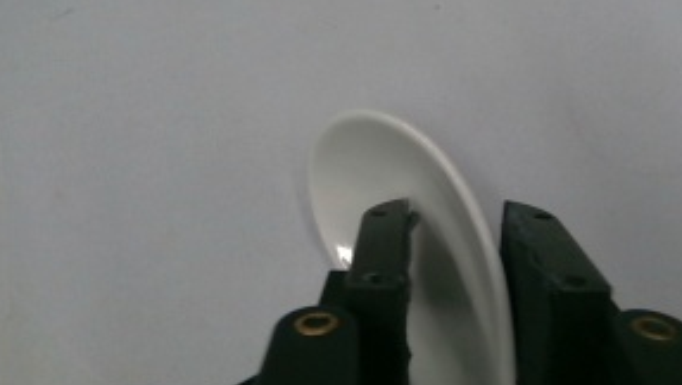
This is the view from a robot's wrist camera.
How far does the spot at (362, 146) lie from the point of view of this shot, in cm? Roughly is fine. around 10 cm
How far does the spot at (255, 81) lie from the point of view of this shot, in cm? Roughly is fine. around 14 cm
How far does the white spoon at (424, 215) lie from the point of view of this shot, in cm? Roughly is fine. around 9 cm
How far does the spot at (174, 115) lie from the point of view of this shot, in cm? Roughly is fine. around 14 cm
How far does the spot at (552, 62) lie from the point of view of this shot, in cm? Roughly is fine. around 12 cm
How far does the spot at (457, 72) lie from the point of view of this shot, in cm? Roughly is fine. around 13 cm
